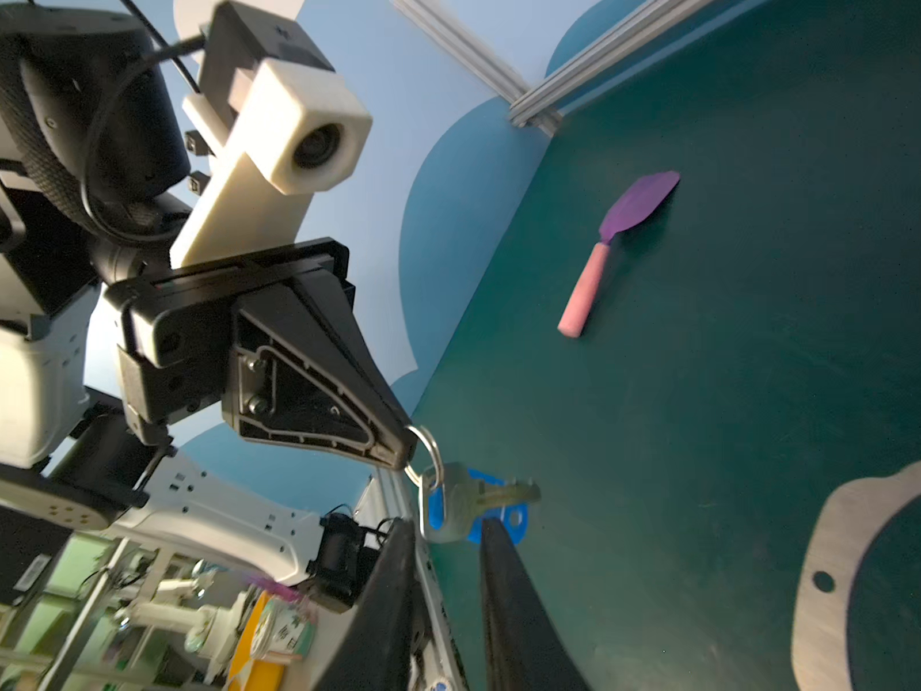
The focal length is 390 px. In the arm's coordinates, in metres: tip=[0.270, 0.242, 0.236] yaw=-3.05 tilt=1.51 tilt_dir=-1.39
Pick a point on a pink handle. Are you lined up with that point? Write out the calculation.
Pink handle: pixel (575, 312)
Where the gripper would land if lowered straight down: below the image
Offset right in the image ≈ -0.022 m
Offset up in the image ≈ 0.309 m
Image right, in the arm's axes = (cos(yaw), sin(yaw)) = (cos(-3.05), sin(-3.05)) = (-0.996, -0.091)
Image up, in the arm's axes = (-sin(yaw), cos(yaw)) = (0.091, -0.996)
Move = offset right · image right + offset up · image up = -0.022 · (-0.996, -0.091) + 0.309 · (0.091, -0.996) = (0.050, -0.306) m
Target = tip + move = (0.270, 0.242) + (0.050, -0.306) = (0.320, -0.064) m
Distance to move = √(0.050² + (-0.306)²) = 0.310 m
Lined up (within 0.02 m)? 0.310 ≥ 0.02, so no
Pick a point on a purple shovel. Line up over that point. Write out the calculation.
Purple shovel: pixel (649, 190)
Where the gripper would land if lowered straight down: below the image
Offset right in the image ≈ 0.112 m
Offset up in the image ≈ 0.377 m
Image right, in the arm's axes = (cos(yaw), sin(yaw)) = (cos(-3.05), sin(-3.05)) = (-0.996, -0.091)
Image up, in the arm's axes = (-sin(yaw), cos(yaw)) = (0.091, -0.996)
Move = offset right · image right + offset up · image up = 0.112 · (-0.996, -0.091) + 0.377 · (0.091, -0.996) = (-0.077, -0.386) m
Target = tip + move = (0.270, 0.242) + (-0.077, -0.386) = (0.193, -0.144) m
Distance to move = √((-0.077)² + (-0.386)²) = 0.394 m
Already lined up (within 0.02 m)? 0.394 ≥ 0.02, so no
